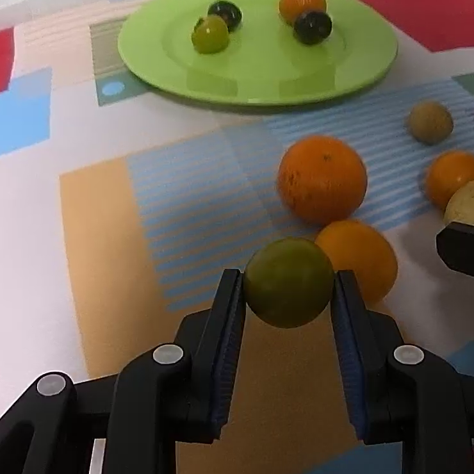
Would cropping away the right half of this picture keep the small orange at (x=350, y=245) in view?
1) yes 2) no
2
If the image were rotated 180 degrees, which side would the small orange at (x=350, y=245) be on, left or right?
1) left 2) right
1
